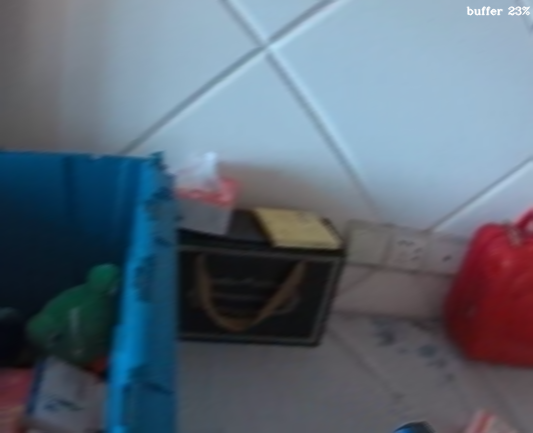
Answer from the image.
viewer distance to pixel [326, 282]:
72.1 cm
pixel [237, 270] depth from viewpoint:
67.9 cm
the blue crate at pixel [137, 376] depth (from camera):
24.2 cm
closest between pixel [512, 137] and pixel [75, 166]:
Pixel [75, 166]
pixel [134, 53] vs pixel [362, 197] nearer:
Pixel [134, 53]
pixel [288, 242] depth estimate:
67.7 cm
